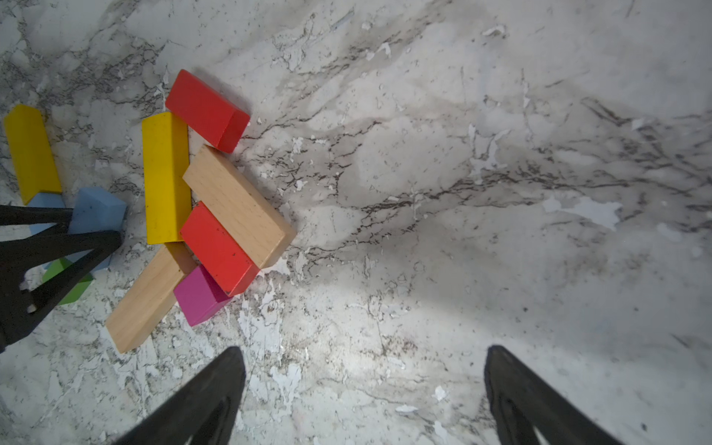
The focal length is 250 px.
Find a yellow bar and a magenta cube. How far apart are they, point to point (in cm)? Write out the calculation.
Yellow bar: pixel (169, 206), depth ≈ 18.5 cm
Magenta cube: pixel (201, 297), depth ≈ 17.4 cm
Offset across the image ≈ 6.7 cm
Depth offset = 18.5 - 17.4 = 1.1 cm
Total distance = sqrt(offset across the image^2 + depth offset^2) = sqrt(6.7^2 + 1.1^2) = 6.8 cm
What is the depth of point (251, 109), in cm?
18.4
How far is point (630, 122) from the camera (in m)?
0.12
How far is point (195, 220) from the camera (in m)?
0.18
